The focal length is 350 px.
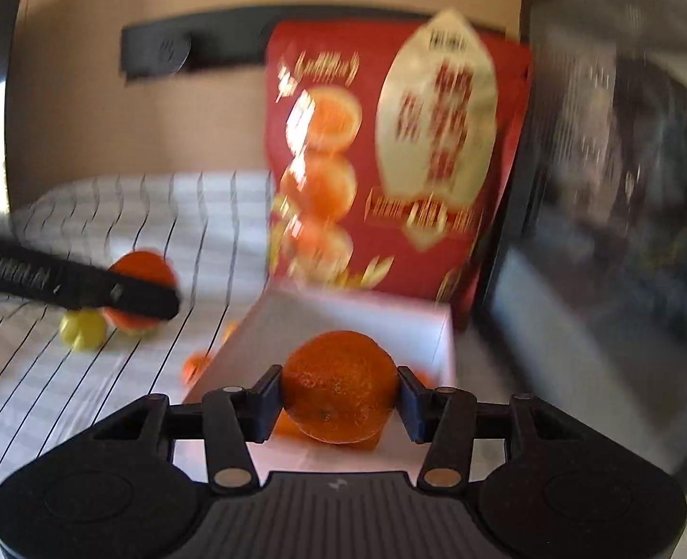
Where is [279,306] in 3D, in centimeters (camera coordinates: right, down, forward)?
(-7.0, 2.9, 38.6)

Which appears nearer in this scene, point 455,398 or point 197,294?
point 455,398

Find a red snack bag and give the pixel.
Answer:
(391,157)

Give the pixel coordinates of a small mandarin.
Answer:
(192,366)

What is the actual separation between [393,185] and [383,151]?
0.035 metres

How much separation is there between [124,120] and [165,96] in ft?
0.246

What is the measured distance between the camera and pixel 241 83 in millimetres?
387

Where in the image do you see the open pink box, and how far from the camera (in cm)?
(358,311), 37.5 cm

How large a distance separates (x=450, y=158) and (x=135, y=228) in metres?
0.416

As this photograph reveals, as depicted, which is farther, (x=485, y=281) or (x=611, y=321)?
(x=485, y=281)

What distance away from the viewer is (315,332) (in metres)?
0.394

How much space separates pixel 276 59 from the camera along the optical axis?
1.046 ft

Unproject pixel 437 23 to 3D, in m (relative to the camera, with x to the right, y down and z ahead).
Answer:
(0.094, -0.254, 0.277)

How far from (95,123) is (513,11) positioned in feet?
1.935

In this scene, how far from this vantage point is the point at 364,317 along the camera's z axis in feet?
1.233

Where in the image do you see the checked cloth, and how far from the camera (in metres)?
[95,397], 0.292 metres

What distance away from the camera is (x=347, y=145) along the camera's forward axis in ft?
1.080

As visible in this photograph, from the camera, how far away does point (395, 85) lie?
0.983ft

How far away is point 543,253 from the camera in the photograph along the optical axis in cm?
36.8

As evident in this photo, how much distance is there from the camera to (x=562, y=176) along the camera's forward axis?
0.345m

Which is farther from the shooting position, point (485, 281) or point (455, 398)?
point (485, 281)
